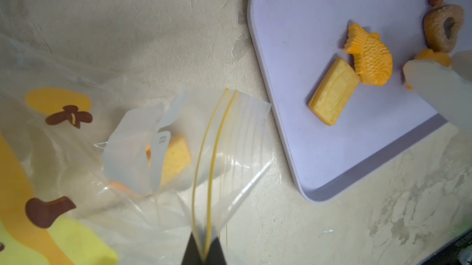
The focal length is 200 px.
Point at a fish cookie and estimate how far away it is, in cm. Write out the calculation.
Pixel: (369, 51)
Edges: (351, 24), (385, 83)
Apparent size = √((385 - 351)² + (83 - 24)²) = 68 px
Physical size ≈ 6.6 cm
Depth = focal length × physical size / apparent size = 200 × 6.6 / 68 = 19.4 cm
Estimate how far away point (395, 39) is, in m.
0.214
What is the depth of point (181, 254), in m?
0.192
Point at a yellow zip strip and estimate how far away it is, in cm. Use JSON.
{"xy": [208, 236], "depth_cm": 8.4}
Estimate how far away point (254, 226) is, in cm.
21.2
